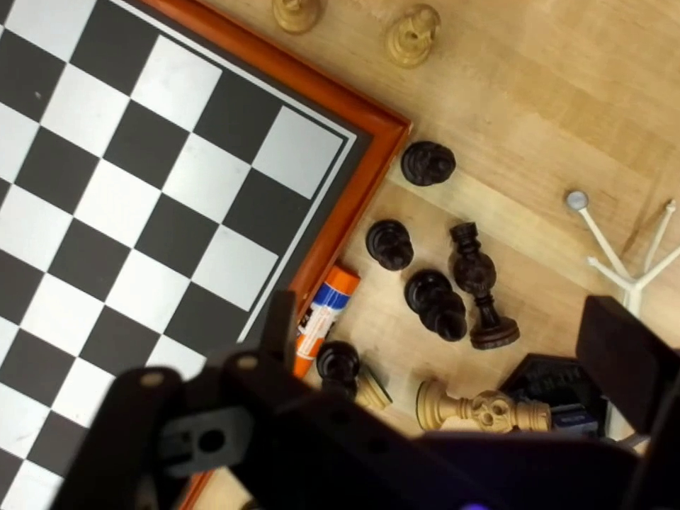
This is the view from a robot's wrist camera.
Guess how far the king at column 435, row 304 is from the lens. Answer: 281 mm
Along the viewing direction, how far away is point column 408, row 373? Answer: 347 mm
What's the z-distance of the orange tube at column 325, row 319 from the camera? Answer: 323 mm
